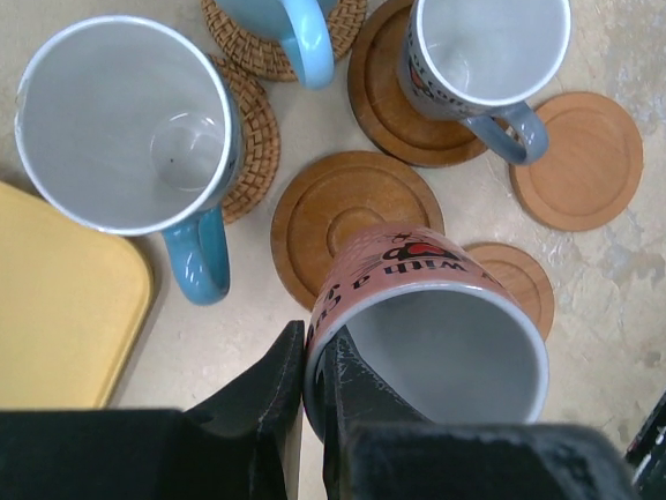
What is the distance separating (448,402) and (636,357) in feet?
0.79

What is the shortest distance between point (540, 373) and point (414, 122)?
19.4 cm

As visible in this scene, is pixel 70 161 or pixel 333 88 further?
pixel 333 88

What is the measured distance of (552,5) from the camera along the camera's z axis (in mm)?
196

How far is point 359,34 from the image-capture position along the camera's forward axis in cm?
27.1

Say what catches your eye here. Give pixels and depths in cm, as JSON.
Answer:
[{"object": "plain coaster", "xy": [580, 158], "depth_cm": 28.8}, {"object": "grey cup", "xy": [493, 37], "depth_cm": 24.2}, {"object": "pink printed cup", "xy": [429, 320], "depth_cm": 17.6}, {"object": "dark coaster", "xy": [389, 101], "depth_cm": 27.6}, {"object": "large light blue cup", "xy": [124, 124], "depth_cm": 23.1}, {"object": "woven coaster", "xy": [254, 135], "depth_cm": 27.7}]

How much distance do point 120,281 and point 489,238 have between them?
239 millimetres

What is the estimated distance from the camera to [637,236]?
11.87 inches

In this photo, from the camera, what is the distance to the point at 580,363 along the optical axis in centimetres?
30.8

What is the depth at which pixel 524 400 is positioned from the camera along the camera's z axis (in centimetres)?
12.6

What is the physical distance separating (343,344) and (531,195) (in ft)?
0.73

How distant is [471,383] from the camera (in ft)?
0.48

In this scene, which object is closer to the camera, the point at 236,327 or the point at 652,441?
the point at 236,327

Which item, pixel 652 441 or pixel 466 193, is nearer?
pixel 466 193

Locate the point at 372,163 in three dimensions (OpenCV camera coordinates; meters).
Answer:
(0.024, -0.053, 0.277)

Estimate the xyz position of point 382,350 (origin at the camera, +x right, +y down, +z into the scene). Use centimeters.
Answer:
(2.0, 4.0, 17.6)

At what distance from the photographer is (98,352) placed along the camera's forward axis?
0.939 feet

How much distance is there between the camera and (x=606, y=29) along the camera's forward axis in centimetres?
28.8
